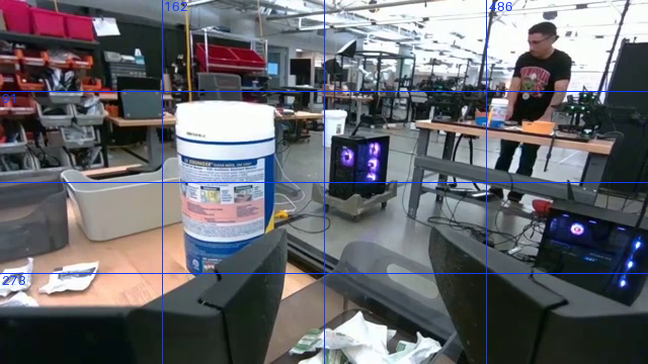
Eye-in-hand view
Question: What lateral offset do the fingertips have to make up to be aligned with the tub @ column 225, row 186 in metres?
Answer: 0.118 m left

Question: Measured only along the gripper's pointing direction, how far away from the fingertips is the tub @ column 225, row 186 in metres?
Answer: 0.234 m

